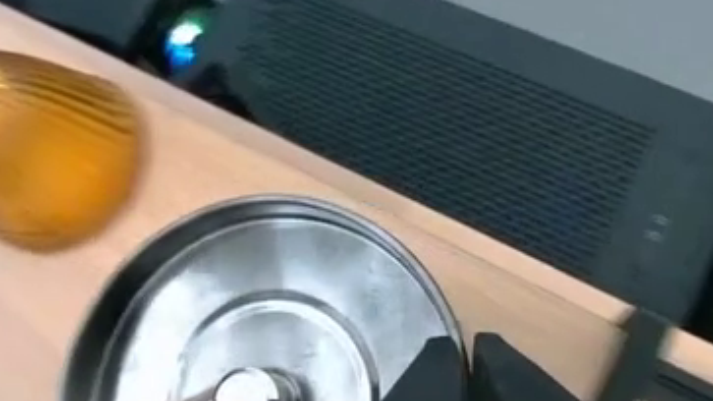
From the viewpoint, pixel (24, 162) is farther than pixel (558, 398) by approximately 133 mm.
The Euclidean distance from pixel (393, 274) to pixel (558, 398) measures 49 mm.
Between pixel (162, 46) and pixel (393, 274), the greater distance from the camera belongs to pixel (162, 46).
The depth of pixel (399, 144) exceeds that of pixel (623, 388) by 418 mm.
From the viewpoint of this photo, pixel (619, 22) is 1290 mm away.
